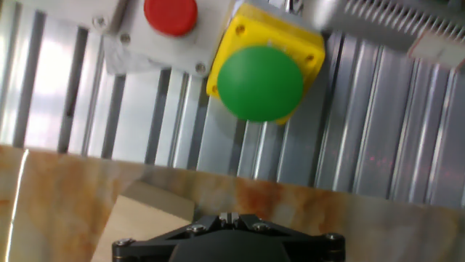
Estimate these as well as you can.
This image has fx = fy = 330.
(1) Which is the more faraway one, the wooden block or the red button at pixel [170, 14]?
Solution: wooden block
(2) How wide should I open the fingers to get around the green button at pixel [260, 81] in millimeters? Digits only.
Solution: 58
